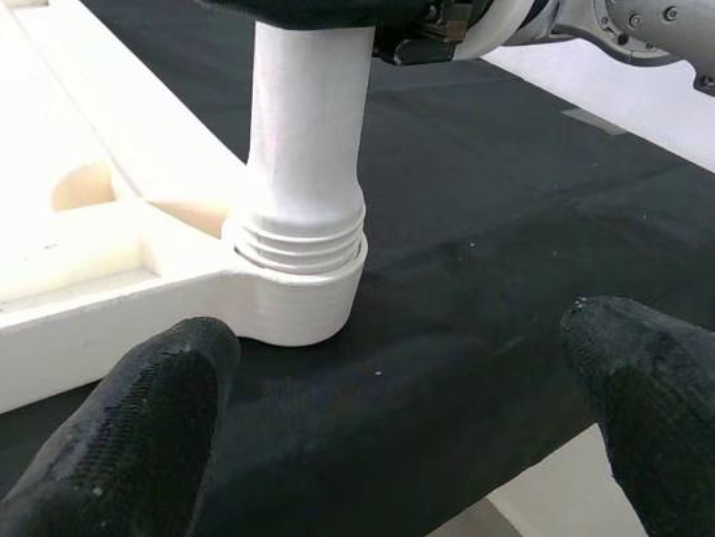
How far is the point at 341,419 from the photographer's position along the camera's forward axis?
7.72 inches

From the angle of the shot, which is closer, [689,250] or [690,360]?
[690,360]

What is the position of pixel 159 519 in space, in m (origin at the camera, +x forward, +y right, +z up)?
(0.068, -0.025, -0.032)

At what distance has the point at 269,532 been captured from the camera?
176mm

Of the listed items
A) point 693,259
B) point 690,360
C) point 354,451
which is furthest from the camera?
point 693,259

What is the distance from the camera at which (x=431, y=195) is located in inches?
13.69

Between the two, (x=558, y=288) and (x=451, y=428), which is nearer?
(x=451, y=428)

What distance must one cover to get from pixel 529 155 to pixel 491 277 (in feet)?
0.638

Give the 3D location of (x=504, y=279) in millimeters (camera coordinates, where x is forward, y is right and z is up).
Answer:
(284, 78, -6)

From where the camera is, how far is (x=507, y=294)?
10.83 inches

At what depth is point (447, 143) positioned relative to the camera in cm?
42.7

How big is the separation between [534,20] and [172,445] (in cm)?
21.6

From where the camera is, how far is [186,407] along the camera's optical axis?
0.077 meters

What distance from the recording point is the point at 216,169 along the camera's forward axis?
0.249m

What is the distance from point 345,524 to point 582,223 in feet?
0.836

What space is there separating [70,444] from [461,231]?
10.79 inches

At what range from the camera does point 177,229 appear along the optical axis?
0.210m

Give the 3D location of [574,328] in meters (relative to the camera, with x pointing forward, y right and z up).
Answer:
(0.092, 0.037, -0.010)

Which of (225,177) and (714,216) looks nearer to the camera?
(225,177)

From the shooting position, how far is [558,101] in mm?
573

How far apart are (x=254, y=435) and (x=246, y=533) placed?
1.21 inches

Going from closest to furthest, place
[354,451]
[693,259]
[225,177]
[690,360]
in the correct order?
[690,360] < [354,451] < [225,177] < [693,259]

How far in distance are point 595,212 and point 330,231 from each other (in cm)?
24.6
